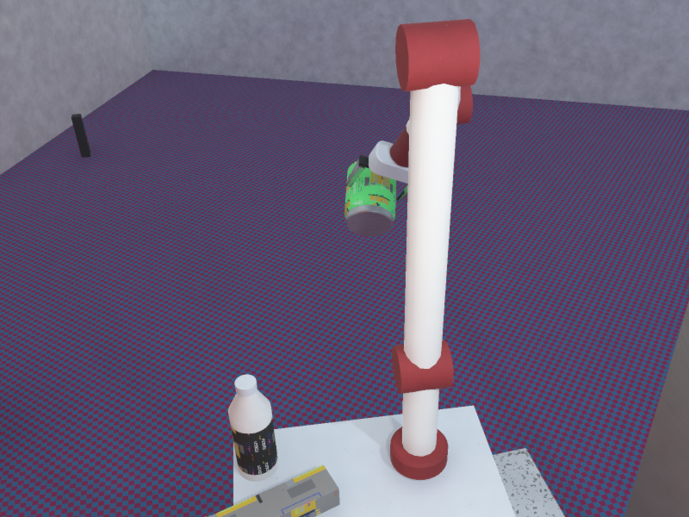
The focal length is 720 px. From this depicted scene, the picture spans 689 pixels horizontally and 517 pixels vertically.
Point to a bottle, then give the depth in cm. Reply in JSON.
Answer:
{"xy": [252, 431], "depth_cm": 101.0}

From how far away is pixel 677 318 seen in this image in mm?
2355

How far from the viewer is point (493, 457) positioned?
109.6 cm

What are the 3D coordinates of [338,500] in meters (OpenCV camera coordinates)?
(-0.008, 0.346, 1.024)

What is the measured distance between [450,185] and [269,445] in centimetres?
48.6

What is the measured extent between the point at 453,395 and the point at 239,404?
1.215 meters

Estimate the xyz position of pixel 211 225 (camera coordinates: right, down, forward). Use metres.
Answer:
(-0.547, -0.136, 2.943)

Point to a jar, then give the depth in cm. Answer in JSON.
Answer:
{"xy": [370, 203], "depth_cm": 121.1}

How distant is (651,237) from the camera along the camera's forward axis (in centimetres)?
275.6

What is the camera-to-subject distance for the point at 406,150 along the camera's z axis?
1.118 m

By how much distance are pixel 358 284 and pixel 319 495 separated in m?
1.589

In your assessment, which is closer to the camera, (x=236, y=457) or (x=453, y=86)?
(x=453, y=86)

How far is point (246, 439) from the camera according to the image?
1018 millimetres

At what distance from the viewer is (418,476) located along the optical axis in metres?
1.053

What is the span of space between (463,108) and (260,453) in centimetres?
57.8

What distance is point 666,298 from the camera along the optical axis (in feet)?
8.014

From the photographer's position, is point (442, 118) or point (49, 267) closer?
point (442, 118)

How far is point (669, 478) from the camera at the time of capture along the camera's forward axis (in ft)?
3.755

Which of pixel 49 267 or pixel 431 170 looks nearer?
pixel 431 170
